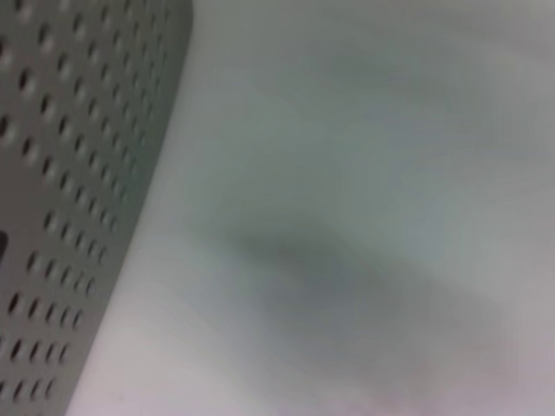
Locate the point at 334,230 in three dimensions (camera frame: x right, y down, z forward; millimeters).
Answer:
(26, 8, 218)

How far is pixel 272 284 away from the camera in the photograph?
21.0 centimetres

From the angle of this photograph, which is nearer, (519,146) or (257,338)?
(257,338)

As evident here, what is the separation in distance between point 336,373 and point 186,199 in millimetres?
93

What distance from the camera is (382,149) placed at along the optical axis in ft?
0.764

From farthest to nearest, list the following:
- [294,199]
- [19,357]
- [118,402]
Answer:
[294,199] → [118,402] → [19,357]

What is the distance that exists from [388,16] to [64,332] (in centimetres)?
19.8

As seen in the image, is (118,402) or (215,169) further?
(215,169)

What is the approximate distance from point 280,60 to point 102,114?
0.117 meters

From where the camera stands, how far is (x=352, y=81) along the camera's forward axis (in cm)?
24.3

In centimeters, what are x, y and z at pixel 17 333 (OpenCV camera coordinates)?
(-6.3, 3.0, 13.3)

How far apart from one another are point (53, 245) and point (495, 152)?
18.5 cm

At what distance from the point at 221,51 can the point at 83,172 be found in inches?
4.78

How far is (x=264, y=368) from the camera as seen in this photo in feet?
0.658

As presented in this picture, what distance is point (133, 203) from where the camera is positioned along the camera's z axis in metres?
0.200

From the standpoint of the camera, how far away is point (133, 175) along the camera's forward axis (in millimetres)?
192

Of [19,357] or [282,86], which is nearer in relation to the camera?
[19,357]

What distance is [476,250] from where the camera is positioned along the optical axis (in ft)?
0.712

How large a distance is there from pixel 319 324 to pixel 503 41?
0.524 ft

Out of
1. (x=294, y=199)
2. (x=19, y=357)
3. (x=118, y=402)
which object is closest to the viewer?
(x=19, y=357)

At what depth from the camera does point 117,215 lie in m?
0.183

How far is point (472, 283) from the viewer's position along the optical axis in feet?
0.699

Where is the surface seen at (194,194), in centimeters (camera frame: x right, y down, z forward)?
(-3.3, -0.7, 22.5)
